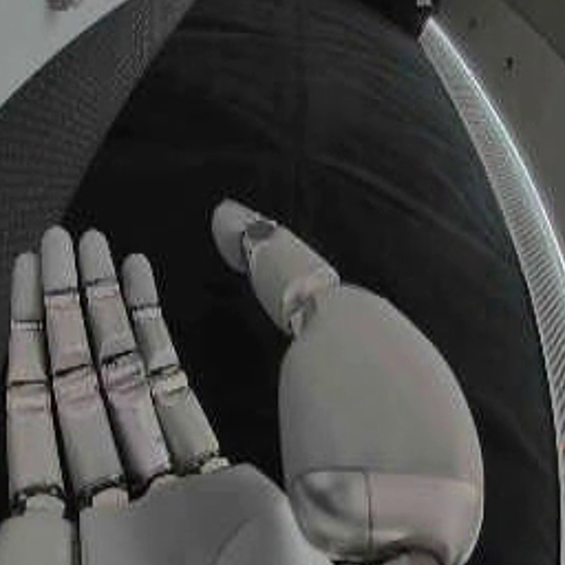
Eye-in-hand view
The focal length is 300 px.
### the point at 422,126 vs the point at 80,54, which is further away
point at 422,126

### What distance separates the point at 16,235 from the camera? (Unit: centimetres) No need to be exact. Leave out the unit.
17

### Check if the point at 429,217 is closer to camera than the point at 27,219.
No

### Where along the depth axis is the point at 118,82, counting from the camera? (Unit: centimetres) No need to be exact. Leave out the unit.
31

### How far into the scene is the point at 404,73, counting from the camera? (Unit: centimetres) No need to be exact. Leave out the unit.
193

